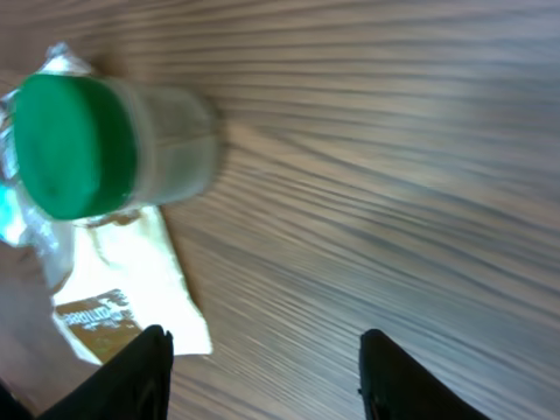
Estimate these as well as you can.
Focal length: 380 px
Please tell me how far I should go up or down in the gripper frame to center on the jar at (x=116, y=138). The TCP, moving up or down in the gripper's frame to center on the jar at (x=116, y=138), needs to go 33 mm up.
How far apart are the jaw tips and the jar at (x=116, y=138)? From the fingertips, the distance to the jar at (x=116, y=138) comes to 111 mm.
